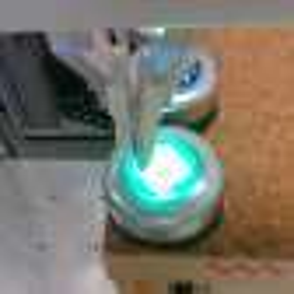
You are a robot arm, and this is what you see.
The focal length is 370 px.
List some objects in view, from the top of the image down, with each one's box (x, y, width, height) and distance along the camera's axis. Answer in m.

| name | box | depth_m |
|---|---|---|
| round silver push light | [130, 49, 87, 73] | 0.237 |
| round silver push light | [102, 126, 122, 116] | 0.191 |

